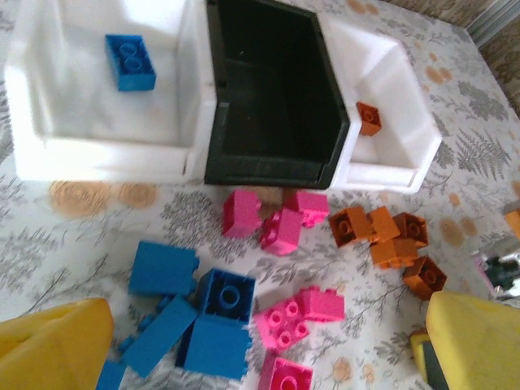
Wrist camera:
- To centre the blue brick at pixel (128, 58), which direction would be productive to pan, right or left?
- left
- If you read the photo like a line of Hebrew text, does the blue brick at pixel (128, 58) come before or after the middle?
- after
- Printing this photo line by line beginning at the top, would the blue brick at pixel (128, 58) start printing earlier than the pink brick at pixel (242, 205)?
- yes
